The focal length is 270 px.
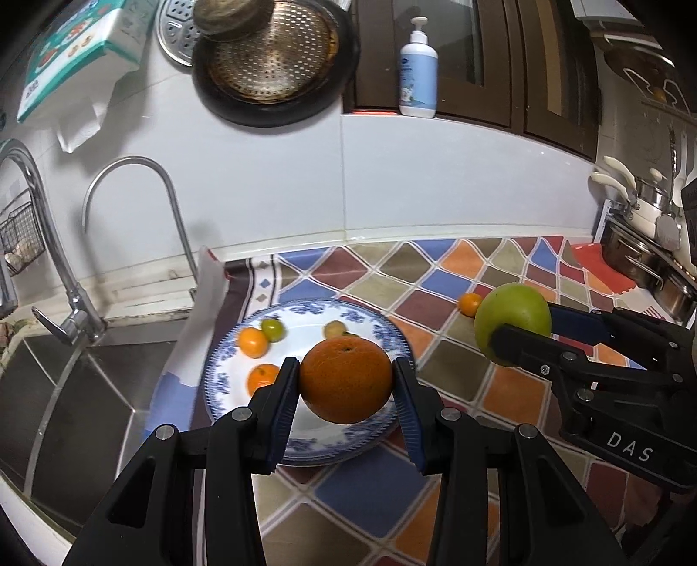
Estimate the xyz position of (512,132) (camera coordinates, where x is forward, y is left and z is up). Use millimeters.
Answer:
(409, -359, 350)

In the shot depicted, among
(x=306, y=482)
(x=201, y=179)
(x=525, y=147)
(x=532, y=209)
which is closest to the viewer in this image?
(x=306, y=482)

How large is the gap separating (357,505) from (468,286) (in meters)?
0.344

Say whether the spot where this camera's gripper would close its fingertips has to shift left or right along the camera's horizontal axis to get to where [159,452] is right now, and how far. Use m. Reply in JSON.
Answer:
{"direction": "left", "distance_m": 0.054}

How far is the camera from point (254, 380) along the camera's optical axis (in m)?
0.221

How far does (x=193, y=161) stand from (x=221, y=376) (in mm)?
304

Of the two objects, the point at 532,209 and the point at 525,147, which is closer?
the point at 525,147

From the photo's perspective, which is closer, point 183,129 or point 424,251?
point 183,129

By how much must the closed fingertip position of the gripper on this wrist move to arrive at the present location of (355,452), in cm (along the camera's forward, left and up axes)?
(5.5, -0.8, -8.9)

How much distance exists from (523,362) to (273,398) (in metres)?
0.116

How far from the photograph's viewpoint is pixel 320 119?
1.036ft

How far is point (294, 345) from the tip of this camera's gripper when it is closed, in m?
0.180

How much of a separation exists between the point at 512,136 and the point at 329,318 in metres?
0.456

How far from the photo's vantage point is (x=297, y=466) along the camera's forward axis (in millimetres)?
175

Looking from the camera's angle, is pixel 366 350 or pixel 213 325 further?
pixel 213 325

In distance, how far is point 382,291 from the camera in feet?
1.272

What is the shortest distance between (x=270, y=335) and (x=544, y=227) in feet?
2.005

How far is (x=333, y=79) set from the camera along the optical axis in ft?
0.854

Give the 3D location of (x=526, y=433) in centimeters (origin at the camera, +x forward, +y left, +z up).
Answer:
(6.1, -5.7, -4.3)

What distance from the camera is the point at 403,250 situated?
1.387ft

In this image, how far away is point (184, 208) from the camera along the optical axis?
35.1 centimetres

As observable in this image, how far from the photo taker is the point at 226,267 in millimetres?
389

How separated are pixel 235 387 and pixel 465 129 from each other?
49.0 centimetres

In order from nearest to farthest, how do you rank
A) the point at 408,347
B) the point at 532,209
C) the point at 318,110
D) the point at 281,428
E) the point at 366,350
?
1. the point at 281,428
2. the point at 366,350
3. the point at 408,347
4. the point at 318,110
5. the point at 532,209

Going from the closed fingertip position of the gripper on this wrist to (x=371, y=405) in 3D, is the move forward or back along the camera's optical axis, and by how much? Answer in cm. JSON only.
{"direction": "back", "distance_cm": 2.8}

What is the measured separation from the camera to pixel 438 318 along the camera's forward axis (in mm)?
334

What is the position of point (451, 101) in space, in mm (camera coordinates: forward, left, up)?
(370, -197, 361)
